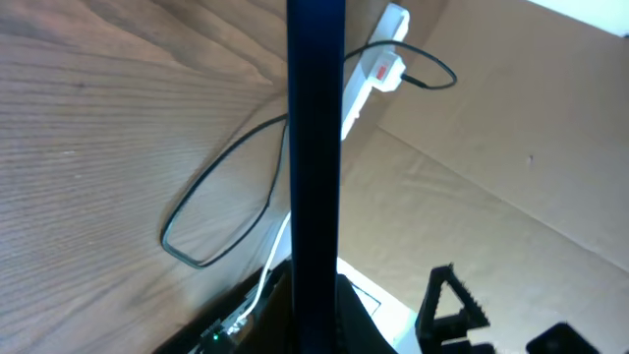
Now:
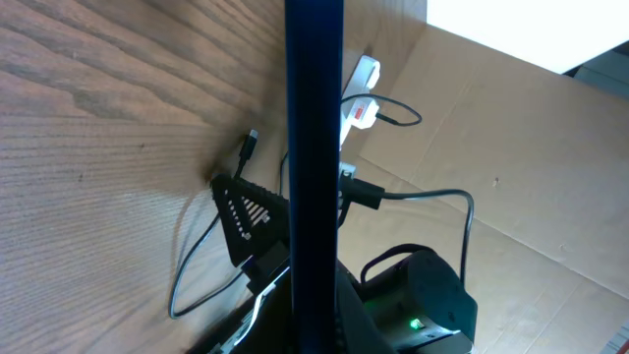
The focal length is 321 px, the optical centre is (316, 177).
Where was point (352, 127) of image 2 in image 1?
[373, 89]
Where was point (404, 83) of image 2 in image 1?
[432, 46]
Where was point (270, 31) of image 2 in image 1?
out of view
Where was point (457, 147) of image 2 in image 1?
[488, 121]
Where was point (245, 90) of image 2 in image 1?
[234, 23]
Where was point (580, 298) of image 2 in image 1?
[614, 291]
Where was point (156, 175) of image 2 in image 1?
[109, 129]
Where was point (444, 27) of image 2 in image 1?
out of view
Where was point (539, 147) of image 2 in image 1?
[584, 123]
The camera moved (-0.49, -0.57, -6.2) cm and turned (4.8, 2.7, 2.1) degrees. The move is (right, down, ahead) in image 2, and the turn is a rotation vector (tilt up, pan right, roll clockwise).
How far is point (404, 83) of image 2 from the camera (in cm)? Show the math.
Same point in image 1: (432, 46)
Lens distortion: small
Corrected for the turn = (432, 46) rotated by (-4.8, -2.7, -2.1) degrees = (408, 74)
Disparity in y = 74 - 83 = -9 px, too small to triangulate
Depth ≈ 91.7 cm
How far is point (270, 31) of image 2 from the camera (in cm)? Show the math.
Same point in image 1: out of view, so can't triangulate
Depth ≈ 26.1 cm
